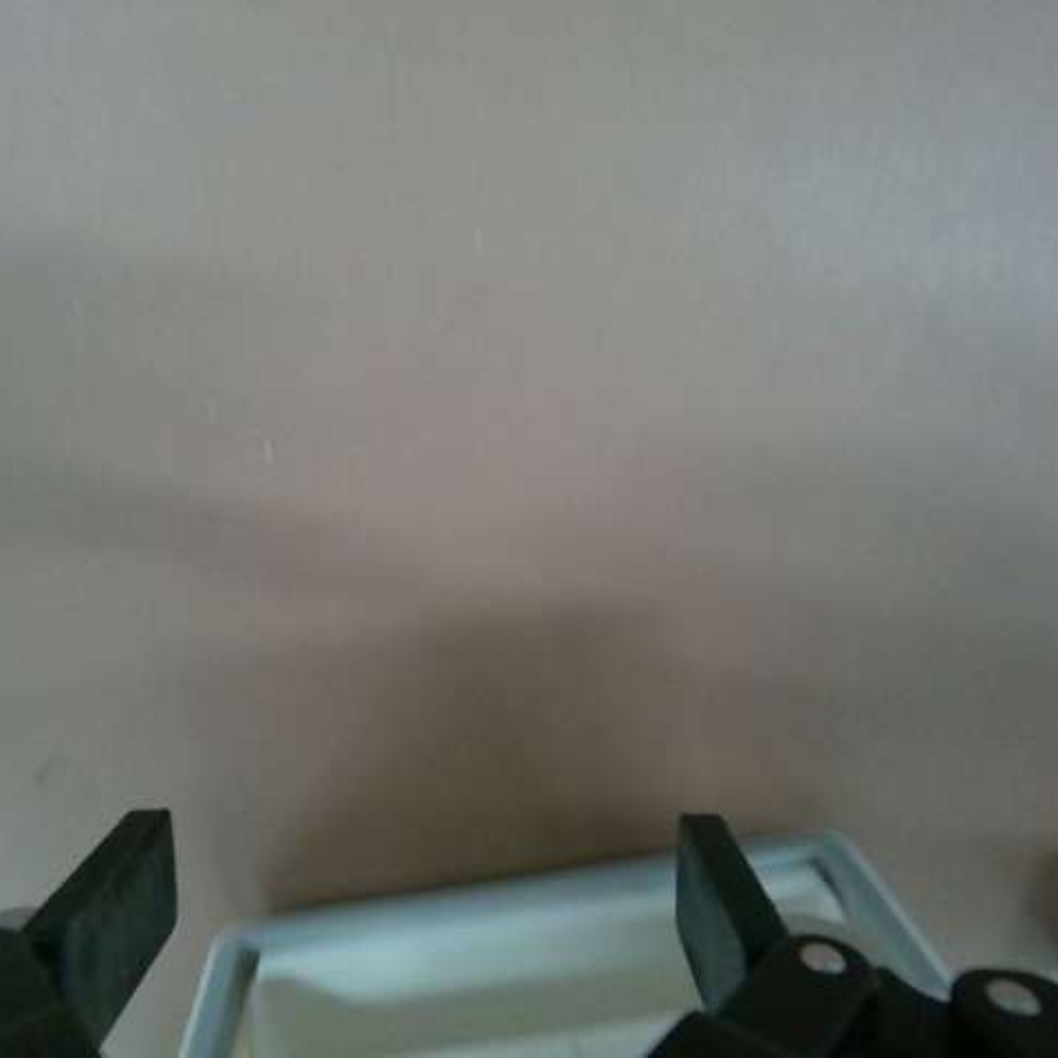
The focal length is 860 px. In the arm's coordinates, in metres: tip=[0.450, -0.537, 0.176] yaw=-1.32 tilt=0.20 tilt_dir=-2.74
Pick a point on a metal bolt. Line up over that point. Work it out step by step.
Metal bolt: pixel (1008, 992)
Going straight down, the gripper lands at: (436, 565)
Error right in the image ≈ 0.068 m
Error up in the image ≈ 0.030 m, after correcting for the viewing angle (in raw pixels, the point is below the landing spot)
Image right, in the arm's axes = (cos(yaw), sin(yaw)) = (cos(-1.32), sin(-1.32)) = (0.248, -0.969)
Image up, in the arm's axes = (-sin(yaw), cos(yaw)) = (0.969, 0.248)
Move = error right · image right + error up · image up = 0.068 · (0.248, -0.969) + 0.030 · (0.969, 0.248) = (0.046, -0.058) m
New position = tip + move = (0.450, -0.537) + (0.046, -0.058) = (0.496, -0.595) m
Distance to move = √(0.046² + (-0.058)²) = 0.074 m
Lined up already (within 0.02 m)? 0.074 ≥ 0.02, so no
